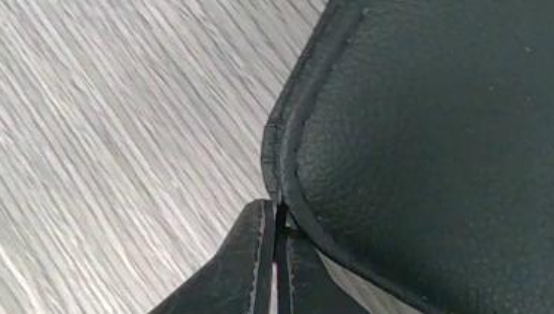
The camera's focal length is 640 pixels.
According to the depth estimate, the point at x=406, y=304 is 146 millimetres from the camera.
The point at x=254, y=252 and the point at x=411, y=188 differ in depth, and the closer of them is the point at x=254, y=252.
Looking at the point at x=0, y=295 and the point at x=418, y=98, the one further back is the point at x=0, y=295.
